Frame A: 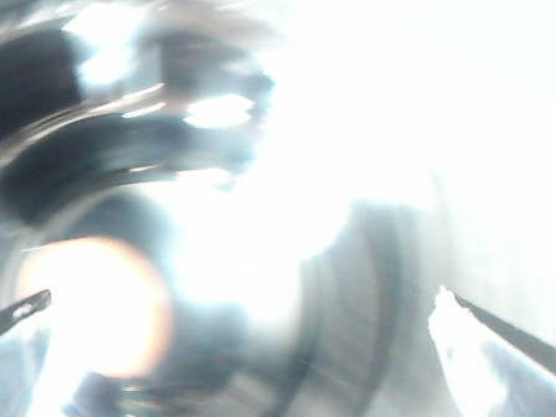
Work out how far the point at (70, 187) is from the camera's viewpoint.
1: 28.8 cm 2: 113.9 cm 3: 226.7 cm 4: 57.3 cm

1

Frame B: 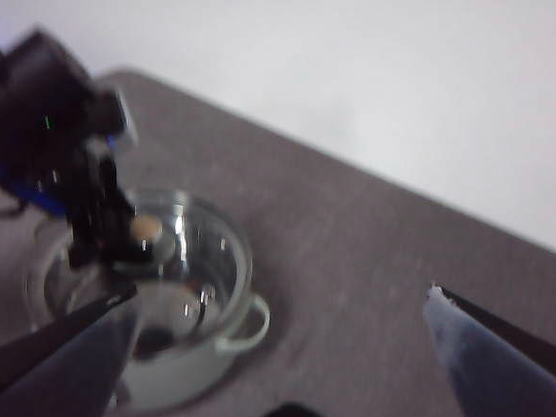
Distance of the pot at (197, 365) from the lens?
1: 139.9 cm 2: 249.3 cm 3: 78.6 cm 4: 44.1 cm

4

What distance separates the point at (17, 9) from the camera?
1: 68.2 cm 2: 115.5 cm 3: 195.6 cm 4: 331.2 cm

2

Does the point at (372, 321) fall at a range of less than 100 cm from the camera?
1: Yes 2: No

1

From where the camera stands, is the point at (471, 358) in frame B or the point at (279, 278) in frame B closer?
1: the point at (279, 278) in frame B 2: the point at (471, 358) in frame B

2

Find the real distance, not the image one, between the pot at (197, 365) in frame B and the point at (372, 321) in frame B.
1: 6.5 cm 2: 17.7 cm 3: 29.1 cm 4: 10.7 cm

3

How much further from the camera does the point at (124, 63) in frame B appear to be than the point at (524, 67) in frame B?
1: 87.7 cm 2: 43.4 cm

2

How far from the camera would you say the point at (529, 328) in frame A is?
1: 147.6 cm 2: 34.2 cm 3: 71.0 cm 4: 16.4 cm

2

